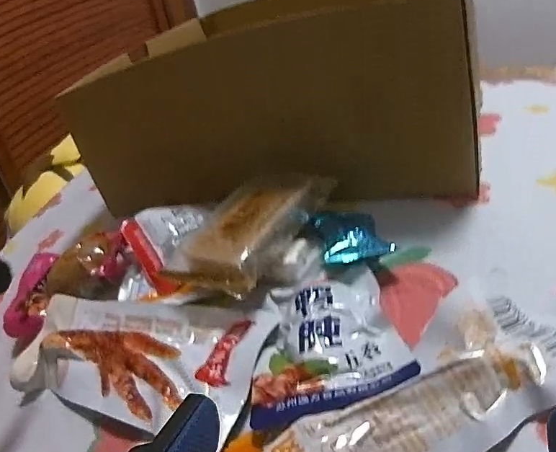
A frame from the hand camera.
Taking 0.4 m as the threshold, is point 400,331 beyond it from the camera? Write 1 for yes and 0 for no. 0
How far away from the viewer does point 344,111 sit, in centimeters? The depth is 24.1 cm.
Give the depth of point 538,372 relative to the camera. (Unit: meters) Point 538,372 sits about 0.129 m away.
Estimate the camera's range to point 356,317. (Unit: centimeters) Depth: 17.9 cm.
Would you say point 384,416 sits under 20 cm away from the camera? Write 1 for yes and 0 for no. 1
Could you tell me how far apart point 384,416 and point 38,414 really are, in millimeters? 201 mm or so.
